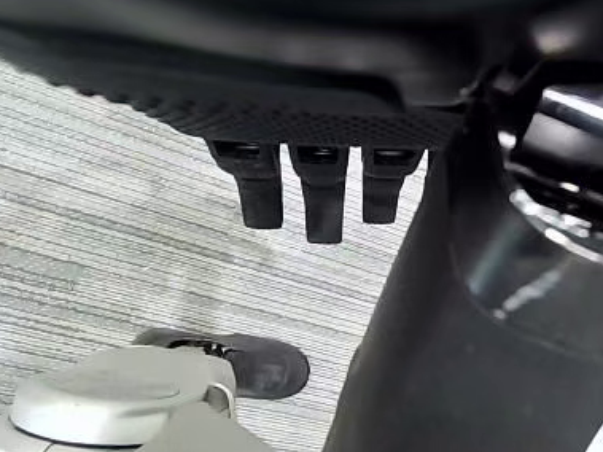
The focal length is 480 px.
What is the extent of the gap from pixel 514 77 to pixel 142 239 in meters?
0.58

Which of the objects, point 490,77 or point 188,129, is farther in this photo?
point 188,129

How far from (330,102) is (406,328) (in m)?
0.04

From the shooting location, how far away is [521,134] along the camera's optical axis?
6.1 cm

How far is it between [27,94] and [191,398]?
0.46 meters

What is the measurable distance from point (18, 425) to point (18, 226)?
36.9 cm

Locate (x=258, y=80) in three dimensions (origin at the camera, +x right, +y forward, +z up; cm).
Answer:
(-0.5, 6.7, 2.0)

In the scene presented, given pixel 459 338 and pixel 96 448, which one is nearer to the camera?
pixel 459 338

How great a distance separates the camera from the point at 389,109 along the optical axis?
0.07m

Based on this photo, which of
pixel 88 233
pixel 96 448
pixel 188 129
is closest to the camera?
pixel 188 129

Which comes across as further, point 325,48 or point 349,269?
point 349,269

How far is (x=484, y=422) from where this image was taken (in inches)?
2.75

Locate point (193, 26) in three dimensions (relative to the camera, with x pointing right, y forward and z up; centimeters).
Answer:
(-1.2, 6.0, 2.3)

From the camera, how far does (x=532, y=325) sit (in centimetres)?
5.9

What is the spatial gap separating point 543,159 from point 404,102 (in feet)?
0.07

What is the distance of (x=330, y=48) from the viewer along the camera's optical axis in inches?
2.34

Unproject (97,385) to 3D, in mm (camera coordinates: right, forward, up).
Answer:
(-106, 280, -86)

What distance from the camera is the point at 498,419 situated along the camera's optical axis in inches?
2.71

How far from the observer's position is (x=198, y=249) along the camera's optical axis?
0.61 meters

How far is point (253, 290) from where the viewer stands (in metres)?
0.62

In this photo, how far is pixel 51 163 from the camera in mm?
594

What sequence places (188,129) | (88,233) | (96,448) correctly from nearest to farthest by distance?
(188,129)
(96,448)
(88,233)

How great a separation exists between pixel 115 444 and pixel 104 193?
1.292ft
